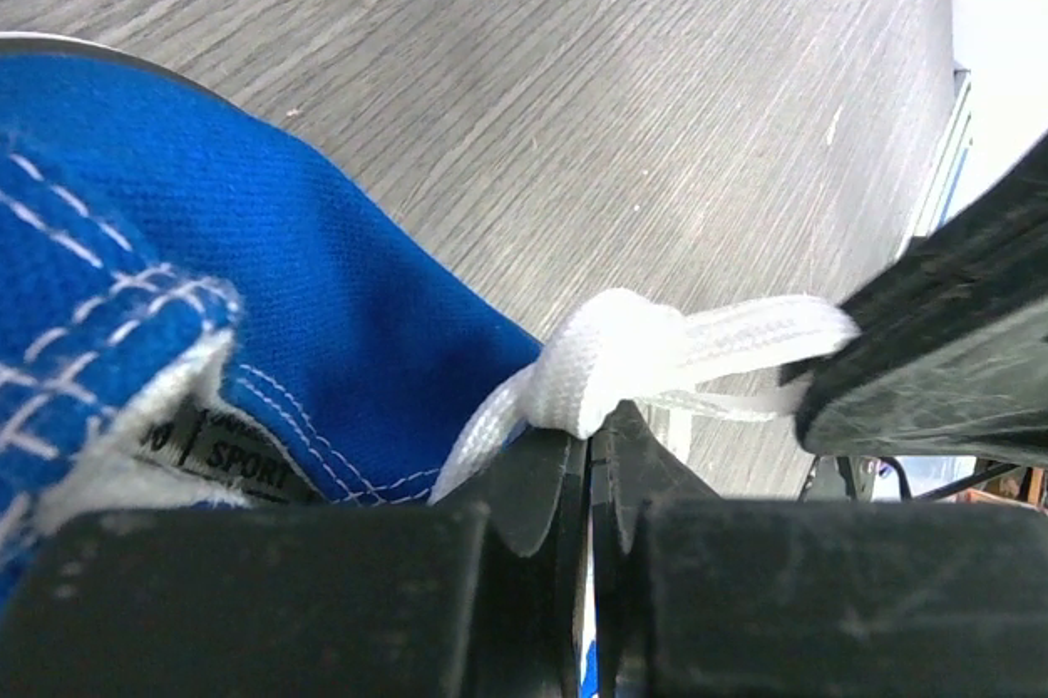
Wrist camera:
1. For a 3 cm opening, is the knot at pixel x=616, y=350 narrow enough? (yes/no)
yes
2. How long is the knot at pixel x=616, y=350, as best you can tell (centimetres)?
approximately 2.5 cm
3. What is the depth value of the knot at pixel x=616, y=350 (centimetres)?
approximately 9.3 cm
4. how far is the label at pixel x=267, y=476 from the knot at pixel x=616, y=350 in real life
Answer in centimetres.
approximately 4.4 cm
